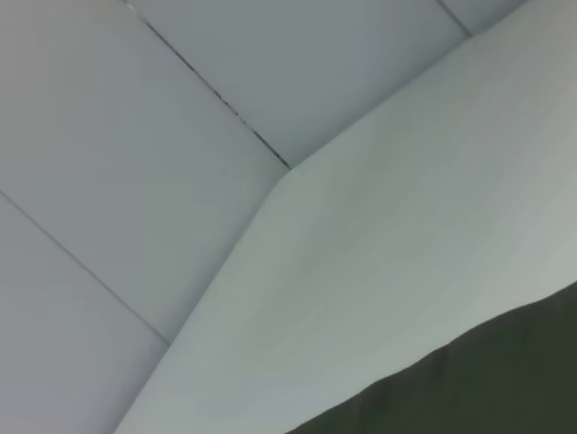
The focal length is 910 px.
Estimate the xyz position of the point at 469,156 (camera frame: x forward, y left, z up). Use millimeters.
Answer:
(844, -164, 55)

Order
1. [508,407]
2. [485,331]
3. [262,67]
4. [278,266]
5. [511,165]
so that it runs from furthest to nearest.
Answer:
[262,67]
[278,266]
[511,165]
[485,331]
[508,407]

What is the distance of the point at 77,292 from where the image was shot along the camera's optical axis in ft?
3.76

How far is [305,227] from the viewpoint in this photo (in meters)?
1.12

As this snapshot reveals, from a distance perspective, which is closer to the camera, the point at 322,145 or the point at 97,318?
the point at 97,318

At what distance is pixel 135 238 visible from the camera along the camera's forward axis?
1.23 m

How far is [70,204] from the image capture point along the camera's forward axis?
1.18m

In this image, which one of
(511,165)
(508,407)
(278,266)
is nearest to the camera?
(508,407)

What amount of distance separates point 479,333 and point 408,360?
2.67 inches

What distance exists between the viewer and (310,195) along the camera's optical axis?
3.998 ft

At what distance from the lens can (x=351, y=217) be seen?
1.00 m

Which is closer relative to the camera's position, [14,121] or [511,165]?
[511,165]

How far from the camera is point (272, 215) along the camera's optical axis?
132.0cm

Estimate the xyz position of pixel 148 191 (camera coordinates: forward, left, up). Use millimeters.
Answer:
(1268, 194, 36)

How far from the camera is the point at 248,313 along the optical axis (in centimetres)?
103.2

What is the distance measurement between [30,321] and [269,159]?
490 mm

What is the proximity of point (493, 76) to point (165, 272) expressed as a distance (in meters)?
0.51

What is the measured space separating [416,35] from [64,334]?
58.6cm

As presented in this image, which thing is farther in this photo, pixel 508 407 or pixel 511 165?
pixel 511 165

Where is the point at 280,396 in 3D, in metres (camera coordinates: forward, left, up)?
(0.761, 0.007, -0.151)

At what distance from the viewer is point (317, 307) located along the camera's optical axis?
856mm

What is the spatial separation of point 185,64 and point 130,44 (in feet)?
0.28

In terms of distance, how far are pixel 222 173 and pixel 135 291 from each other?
25.3 cm
